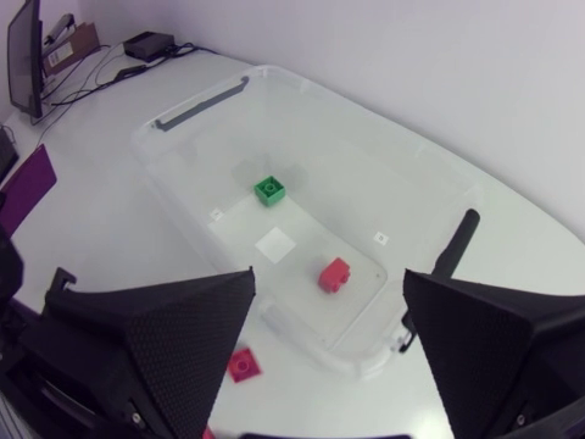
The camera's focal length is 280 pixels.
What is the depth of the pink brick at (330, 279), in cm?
33.2
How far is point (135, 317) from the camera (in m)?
0.041
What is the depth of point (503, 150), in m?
0.453
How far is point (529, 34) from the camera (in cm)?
28.8
